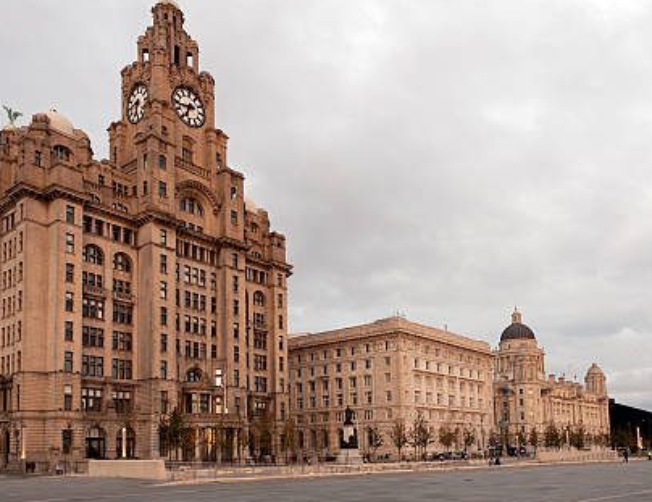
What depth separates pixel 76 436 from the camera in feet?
239

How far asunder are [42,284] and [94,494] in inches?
1978

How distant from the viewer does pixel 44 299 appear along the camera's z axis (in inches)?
2970

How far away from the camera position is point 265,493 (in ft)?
103

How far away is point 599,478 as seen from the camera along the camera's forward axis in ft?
133

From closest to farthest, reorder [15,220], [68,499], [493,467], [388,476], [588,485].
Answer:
[68,499] → [588,485] → [388,476] → [493,467] → [15,220]

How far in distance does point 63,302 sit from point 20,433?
15127 millimetres

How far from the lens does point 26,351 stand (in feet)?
238

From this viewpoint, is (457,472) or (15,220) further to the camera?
(15,220)

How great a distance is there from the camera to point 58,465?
6793 cm

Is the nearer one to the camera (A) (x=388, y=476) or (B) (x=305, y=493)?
(B) (x=305, y=493)

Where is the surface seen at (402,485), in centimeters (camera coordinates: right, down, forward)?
(424, 1298, 3593)

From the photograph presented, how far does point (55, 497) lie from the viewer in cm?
2949

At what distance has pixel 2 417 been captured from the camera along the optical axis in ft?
242

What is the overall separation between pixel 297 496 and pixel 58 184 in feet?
197

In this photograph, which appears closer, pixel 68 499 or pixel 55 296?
pixel 68 499

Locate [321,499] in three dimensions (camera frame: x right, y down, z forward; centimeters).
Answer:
(-17, 1019, 2646)

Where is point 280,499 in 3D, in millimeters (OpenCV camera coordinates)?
(-1920, 10372, 26894)

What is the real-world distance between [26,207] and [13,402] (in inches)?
881

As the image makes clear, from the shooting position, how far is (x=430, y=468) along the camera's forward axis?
6089 centimetres

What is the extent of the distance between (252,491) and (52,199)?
185 feet

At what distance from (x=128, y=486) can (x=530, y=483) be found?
75.3 ft

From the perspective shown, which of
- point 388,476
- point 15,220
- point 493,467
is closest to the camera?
point 388,476
